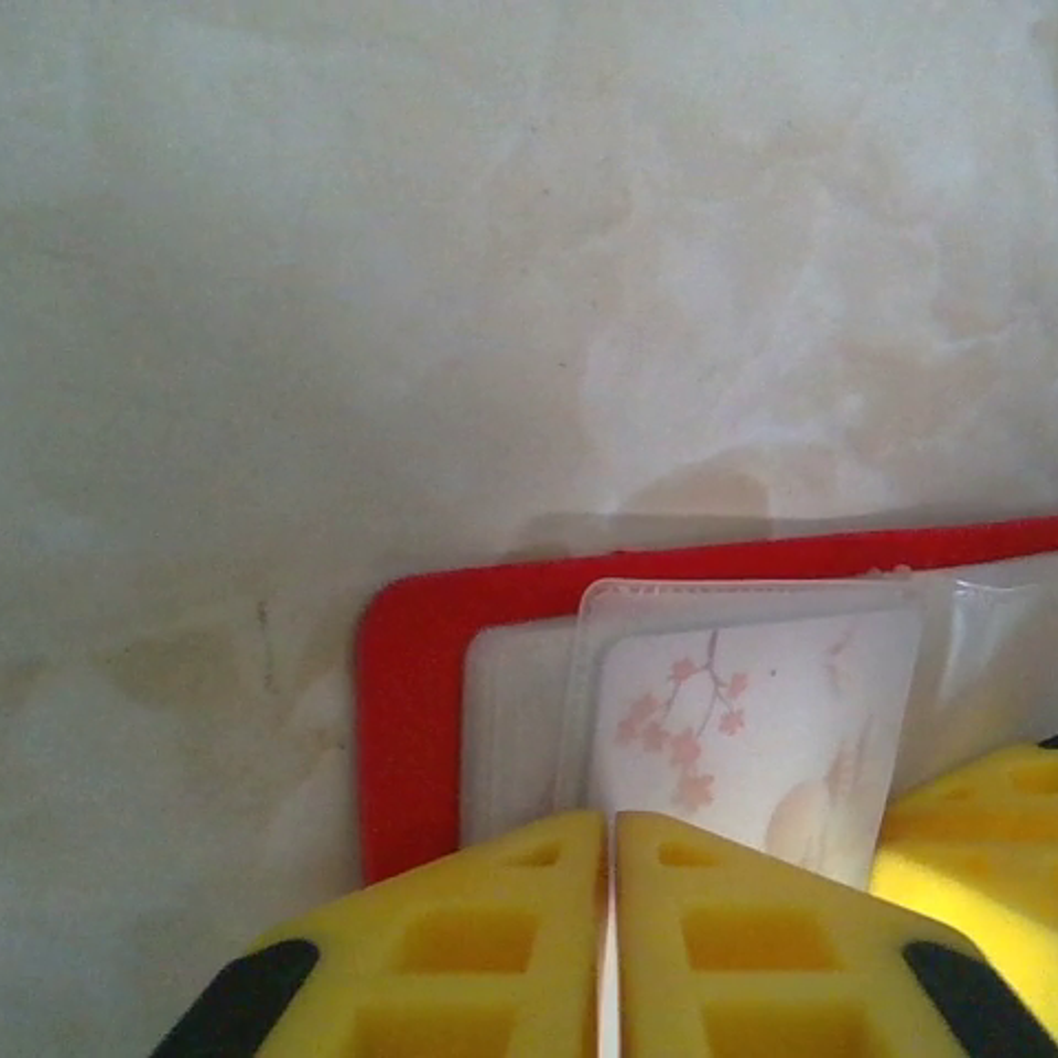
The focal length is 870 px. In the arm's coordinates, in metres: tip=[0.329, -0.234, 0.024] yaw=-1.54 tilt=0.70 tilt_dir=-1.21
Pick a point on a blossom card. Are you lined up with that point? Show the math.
Blossom card: at (750, 717)
Spot straight below the gripper: (555, 812)
Error right in the picture ≈ 0.022 m
Error up in the picture ≈ 0.009 m
Picture right, in the arm's axes = (cos(yaw), sin(yaw)) = (cos(-1.54), sin(-1.54)) = (0.031, -1.000)
Picture up, in the arm's axes = (-sin(yaw), cos(yaw)) = (1.000, 0.031)
Move = error right * picture right + error up * picture up = 0.022 * (0.031, -1.000) + 0.009 * (1.000, 0.031) = (0.010, -0.022) m
Target = tip + move = (0.329, -0.234) + (0.010, -0.022) = (0.339, -0.256) m
Length of the move = sqrt(0.010^2 + (-0.022)^2) = 0.024 m
Lined up (within 0.02 m)? 0.024 >= 0.02, so no
